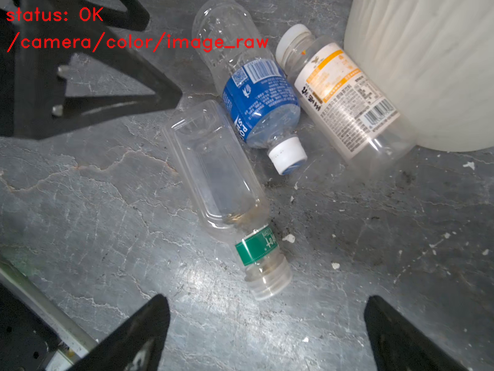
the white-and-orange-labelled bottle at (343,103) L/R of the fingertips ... Right
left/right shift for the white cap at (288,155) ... Right 2 cm
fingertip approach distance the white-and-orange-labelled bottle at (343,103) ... 12 cm
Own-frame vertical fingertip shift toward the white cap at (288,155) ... Up
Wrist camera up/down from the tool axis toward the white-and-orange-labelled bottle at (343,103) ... Up
